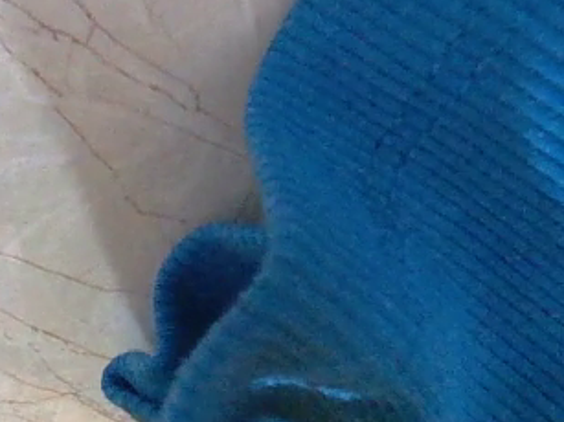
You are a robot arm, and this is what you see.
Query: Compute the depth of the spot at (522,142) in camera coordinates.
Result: 7.2 cm
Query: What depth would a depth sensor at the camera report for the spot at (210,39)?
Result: 6.9 cm
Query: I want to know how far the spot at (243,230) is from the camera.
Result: 7.9 cm
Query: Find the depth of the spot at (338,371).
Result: 7.6 cm
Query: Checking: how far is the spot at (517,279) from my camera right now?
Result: 7.8 cm
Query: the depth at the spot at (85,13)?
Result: 6.6 cm
